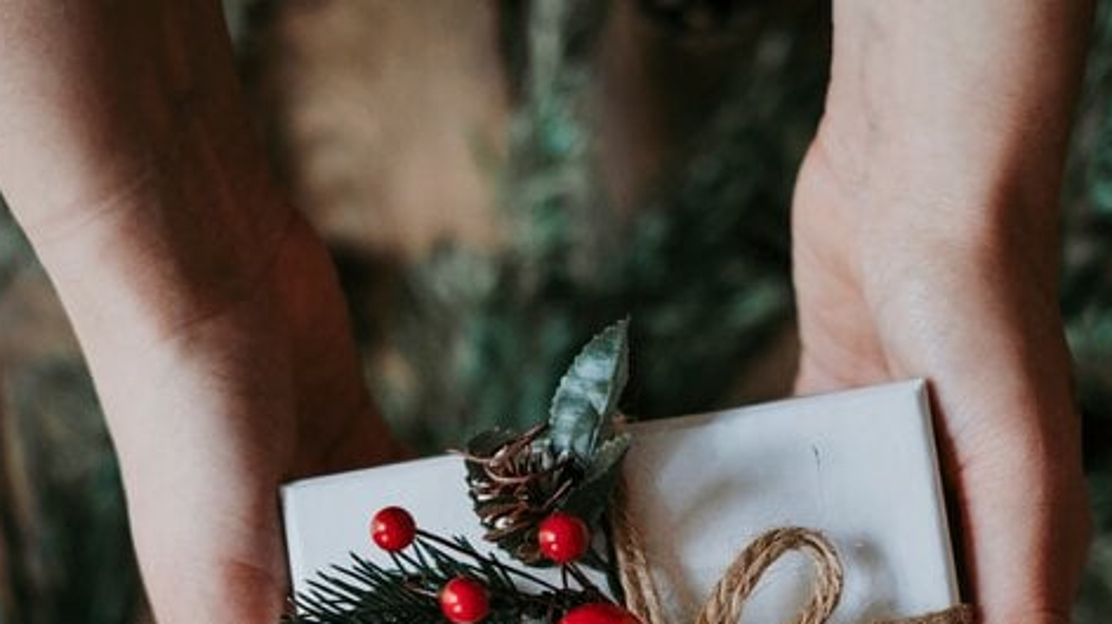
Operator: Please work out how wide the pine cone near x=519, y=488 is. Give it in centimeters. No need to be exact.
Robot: About 3 cm across.
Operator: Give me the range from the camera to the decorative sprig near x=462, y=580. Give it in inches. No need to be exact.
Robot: Around 22 in.
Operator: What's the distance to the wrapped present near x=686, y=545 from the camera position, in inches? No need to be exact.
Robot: Its depth is about 24 in.
